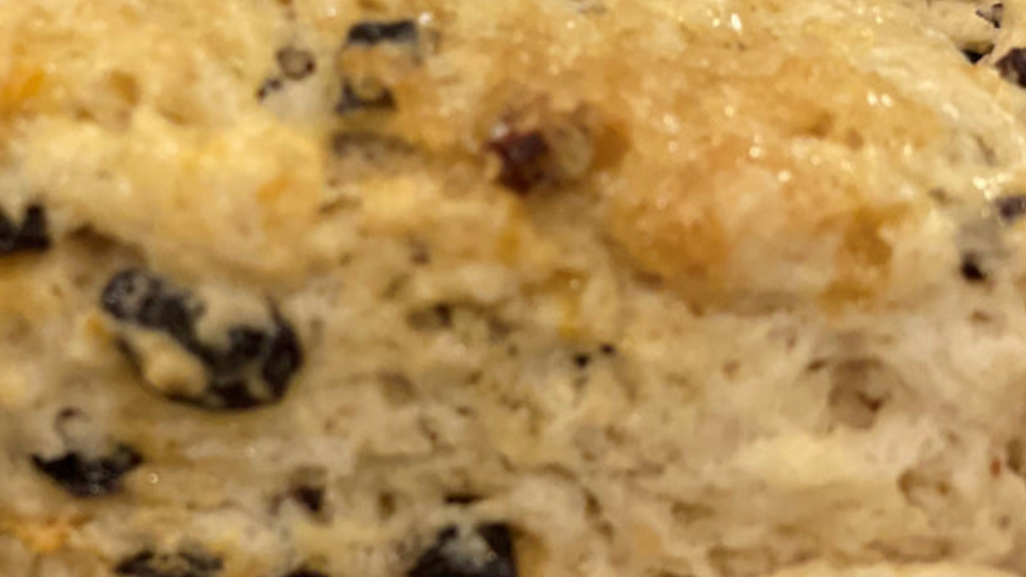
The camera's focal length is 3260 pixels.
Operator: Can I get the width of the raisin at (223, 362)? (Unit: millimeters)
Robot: Close to 8 millimeters.
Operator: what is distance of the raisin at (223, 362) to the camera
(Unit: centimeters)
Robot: About 19.9 centimeters.
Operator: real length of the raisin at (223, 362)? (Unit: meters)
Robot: About 0.013 meters, I think.
